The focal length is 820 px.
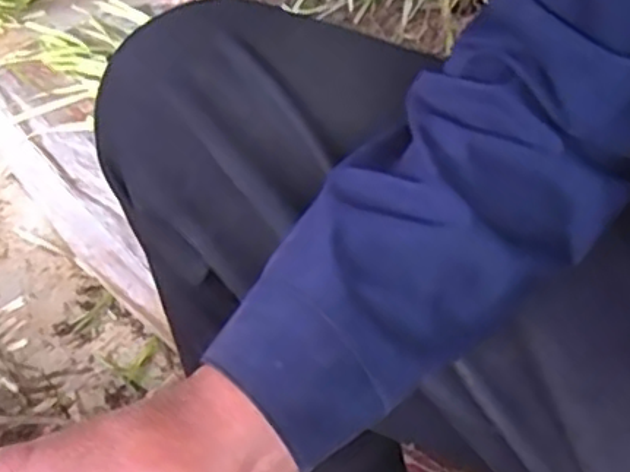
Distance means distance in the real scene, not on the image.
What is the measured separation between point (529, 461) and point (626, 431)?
0.148 feet

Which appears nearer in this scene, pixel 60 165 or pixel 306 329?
pixel 306 329

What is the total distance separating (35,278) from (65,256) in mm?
50

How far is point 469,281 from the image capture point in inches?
12.99

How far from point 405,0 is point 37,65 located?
0.636 metres

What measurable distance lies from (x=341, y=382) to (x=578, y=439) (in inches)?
4.80

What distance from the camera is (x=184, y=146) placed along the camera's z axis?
430 mm

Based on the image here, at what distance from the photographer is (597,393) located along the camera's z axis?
1.224ft

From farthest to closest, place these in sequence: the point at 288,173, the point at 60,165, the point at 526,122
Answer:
the point at 60,165, the point at 288,173, the point at 526,122

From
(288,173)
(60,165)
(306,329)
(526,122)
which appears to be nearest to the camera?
(306,329)

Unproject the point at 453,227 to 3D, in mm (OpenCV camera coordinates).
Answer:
(52, -3, 322)

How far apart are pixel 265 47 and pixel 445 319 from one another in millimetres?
185

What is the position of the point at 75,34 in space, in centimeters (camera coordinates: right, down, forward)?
(-33.1, -28.0, 109.9)

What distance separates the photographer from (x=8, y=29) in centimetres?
136.6

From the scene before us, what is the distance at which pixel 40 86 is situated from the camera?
102.6 centimetres

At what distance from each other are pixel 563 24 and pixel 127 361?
686 mm

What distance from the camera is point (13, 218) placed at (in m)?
1.076

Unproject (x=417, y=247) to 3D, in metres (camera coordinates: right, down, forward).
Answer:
(0.038, 0.005, 0.319)

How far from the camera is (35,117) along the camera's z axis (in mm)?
997

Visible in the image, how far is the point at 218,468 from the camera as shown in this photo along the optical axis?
0.897ft

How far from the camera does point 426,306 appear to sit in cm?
32.3

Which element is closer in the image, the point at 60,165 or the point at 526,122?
the point at 526,122
